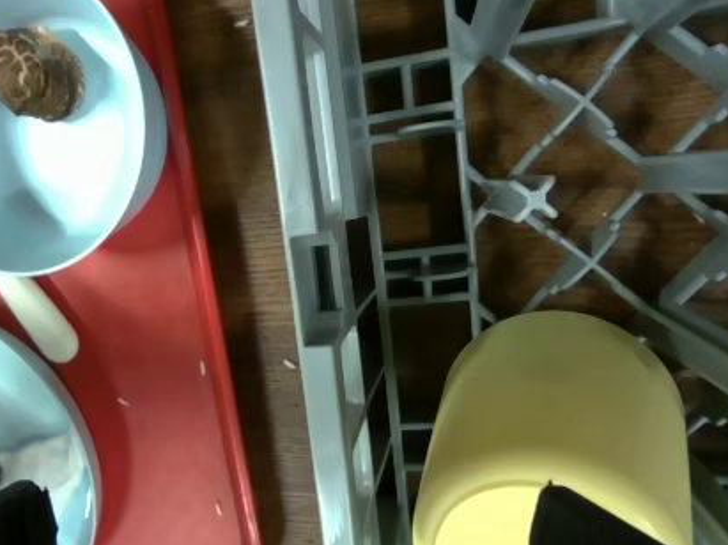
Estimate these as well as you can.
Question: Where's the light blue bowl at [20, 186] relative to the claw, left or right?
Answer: Should be left.

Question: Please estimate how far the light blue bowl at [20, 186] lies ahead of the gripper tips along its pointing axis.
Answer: Looks like 0.192 meters.

